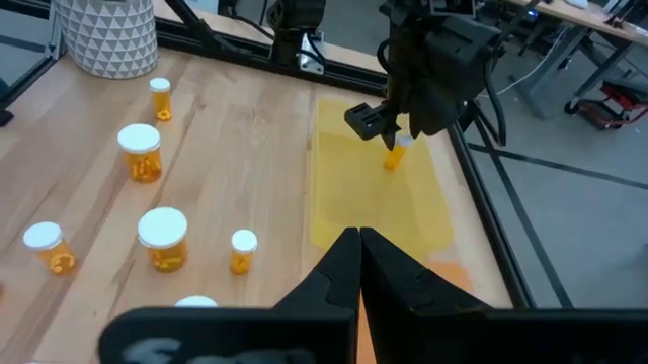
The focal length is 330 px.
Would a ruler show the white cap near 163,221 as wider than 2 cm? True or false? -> True
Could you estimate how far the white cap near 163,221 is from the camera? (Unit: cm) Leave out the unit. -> 32.6
